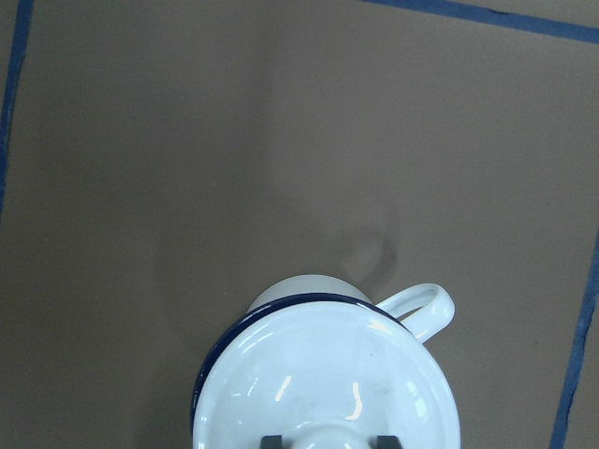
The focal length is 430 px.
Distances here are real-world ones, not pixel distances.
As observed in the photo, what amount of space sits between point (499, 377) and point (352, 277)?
0.119 metres

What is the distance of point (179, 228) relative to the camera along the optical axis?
0.943 ft

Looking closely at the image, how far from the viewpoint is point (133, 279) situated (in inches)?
11.41

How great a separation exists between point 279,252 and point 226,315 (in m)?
0.055

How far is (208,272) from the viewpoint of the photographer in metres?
0.289

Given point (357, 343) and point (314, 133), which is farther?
point (314, 133)

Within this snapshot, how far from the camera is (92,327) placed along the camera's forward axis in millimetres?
292

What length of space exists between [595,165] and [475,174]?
0.078 m

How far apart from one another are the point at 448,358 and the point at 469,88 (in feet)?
0.583

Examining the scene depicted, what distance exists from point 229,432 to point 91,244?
0.183m

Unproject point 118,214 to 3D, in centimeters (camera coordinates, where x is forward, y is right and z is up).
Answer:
(28.7, -12.0, 0.8)

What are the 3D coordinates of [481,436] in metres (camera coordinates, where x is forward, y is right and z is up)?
(0.292, 0.123, -0.142)

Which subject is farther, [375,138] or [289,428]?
[375,138]

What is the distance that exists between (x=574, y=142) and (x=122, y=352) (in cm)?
32.8

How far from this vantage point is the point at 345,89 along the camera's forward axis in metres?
0.281

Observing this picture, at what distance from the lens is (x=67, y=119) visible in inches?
11.19

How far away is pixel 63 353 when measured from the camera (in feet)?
0.961

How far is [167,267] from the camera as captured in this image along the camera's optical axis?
0.948ft

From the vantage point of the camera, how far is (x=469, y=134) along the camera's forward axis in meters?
0.281

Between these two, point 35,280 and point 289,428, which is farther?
point 35,280

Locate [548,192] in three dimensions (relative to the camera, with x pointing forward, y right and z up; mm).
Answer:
(282, 162, 22)
